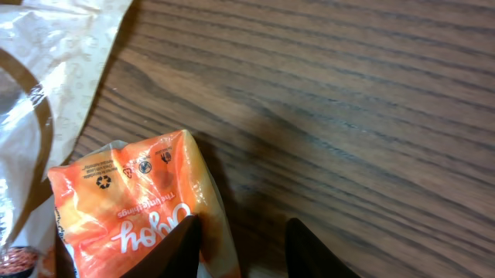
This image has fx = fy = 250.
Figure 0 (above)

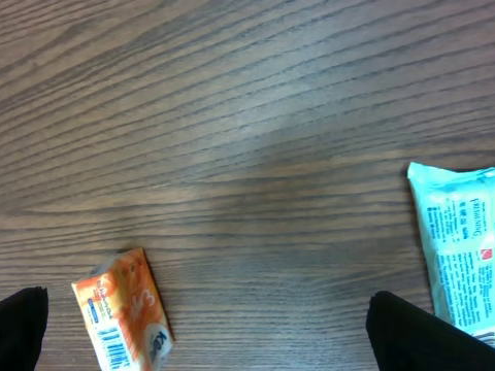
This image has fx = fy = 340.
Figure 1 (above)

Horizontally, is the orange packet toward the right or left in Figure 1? Left
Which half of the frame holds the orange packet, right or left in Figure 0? Left
